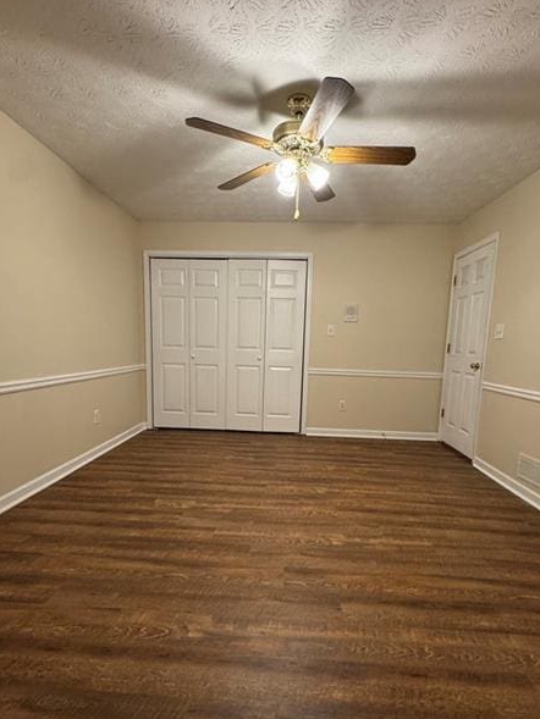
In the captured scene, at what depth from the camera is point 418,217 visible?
13.0 feet

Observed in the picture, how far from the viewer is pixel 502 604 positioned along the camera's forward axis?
1.47 meters

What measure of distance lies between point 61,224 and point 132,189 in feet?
2.58

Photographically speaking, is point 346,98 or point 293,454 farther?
point 293,454

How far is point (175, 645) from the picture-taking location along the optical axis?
1.22 m

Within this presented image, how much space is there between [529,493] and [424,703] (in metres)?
2.07

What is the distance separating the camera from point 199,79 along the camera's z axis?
6.59ft

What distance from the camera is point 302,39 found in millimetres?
1739

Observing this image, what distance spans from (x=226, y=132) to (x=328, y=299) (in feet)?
8.19

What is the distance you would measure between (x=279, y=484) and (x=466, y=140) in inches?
103

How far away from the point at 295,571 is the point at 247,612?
345 mm

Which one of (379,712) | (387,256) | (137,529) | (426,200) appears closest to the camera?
(379,712)

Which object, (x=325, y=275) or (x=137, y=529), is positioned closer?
(x=137, y=529)

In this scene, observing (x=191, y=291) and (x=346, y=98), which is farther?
(x=191, y=291)

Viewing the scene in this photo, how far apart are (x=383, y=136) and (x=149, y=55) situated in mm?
1406

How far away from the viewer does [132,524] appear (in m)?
2.08

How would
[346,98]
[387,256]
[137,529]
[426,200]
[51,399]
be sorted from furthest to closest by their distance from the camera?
[387,256] > [426,200] > [51,399] > [137,529] > [346,98]

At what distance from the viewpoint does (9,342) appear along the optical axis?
7.72 feet

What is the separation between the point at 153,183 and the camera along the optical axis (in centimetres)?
329

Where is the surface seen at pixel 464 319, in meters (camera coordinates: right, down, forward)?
(1.97, -0.37, 3.79)

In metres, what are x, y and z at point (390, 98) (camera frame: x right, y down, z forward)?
(0.64, -1.35, 2.12)

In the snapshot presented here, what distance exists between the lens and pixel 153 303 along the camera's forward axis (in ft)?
14.2

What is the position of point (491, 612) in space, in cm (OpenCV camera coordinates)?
(93, 107, 143)
